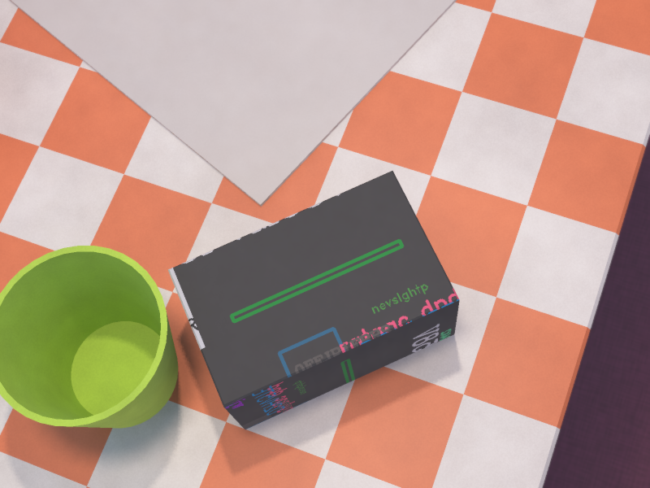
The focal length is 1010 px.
Depth estimate for the box near (316, 300), please. Spell it out.
nineteen inches
Tell me how far into the scene the spot at pixel (129, 381) sits, measured from the camera. Spell it out.
twenty-one inches
Estimate the camera's range to the cup near (85, 341). Spell it out.
twenty-one inches
How far apart, point to point, are the spot at pixel (129, 381) and the box near (316, 300)? Spell it out.
five inches
Check: the spot at pixel (119, 415) nearer than 30 inches to camera? Reply YES or NO.
YES
Give me the range from the camera to the spot at pixel (363, 207). Spell it out.
nineteen inches
Estimate depth: the spot at pixel (335, 185). Spell it out.
twenty-two inches
What's the length of the vector from the cup near (85, 341) to the spot at pixel (335, 185)? Spell it out.
six inches
